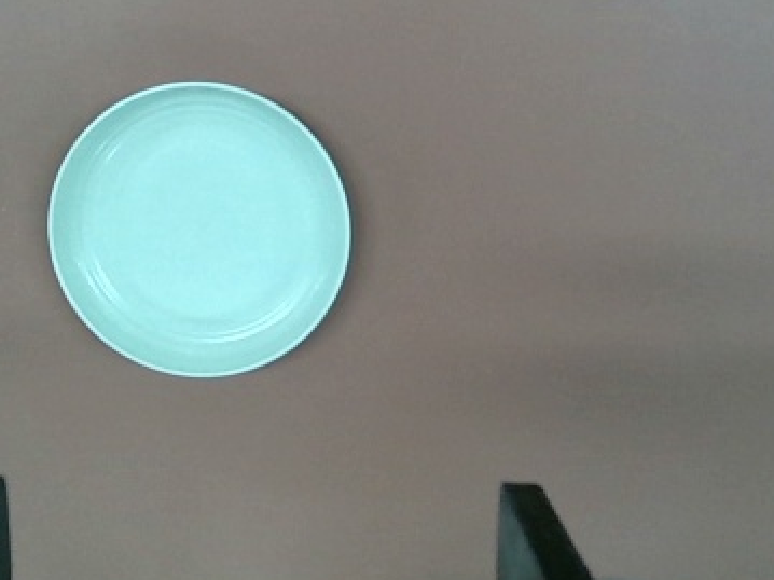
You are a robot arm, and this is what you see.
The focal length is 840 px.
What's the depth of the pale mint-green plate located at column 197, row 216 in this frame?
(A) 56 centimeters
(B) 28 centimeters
(A) 56 centimeters
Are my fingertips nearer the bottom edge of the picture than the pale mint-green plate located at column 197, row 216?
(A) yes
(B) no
(A) yes
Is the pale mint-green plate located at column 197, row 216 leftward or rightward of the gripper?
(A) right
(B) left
(B) left
